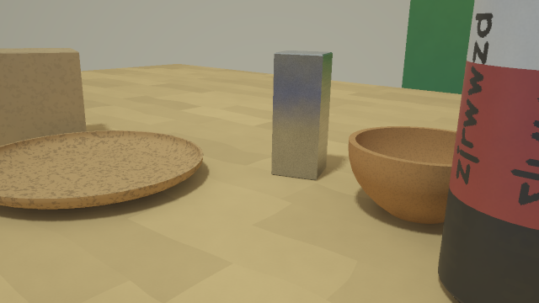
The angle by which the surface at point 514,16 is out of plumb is 0 deg.
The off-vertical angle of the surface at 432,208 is 35 deg.
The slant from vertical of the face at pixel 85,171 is 90 deg.
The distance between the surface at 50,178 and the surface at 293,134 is 16.2 centimetres.
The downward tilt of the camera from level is 16 deg.
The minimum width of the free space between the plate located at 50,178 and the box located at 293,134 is 4.8 centimetres.
